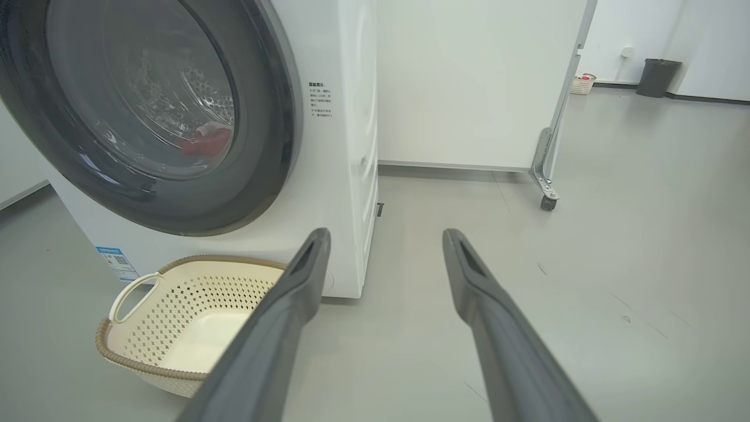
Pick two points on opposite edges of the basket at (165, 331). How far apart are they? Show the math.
Physical span: about 23.7 cm
Endpoints: (135, 373), (221, 256)
Span in pixels = sqrt((221 - 135)^2 + (373 - 256)^2) = 145 px
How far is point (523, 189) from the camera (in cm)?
108.5
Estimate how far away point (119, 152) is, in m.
0.487
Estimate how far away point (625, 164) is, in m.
1.253
